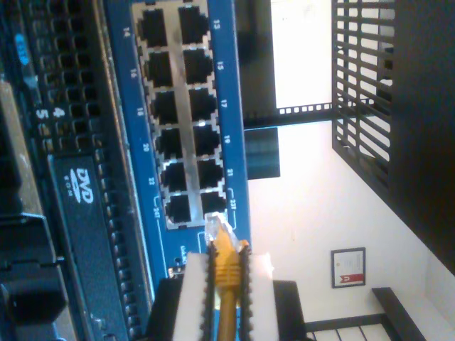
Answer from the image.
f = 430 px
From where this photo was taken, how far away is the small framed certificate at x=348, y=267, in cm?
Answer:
382.1 centimetres
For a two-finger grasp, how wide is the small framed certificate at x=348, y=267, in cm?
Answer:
29.6 centimetres
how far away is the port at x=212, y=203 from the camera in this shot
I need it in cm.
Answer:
17.9 centimetres
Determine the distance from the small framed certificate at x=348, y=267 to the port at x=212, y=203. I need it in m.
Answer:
3.879 metres
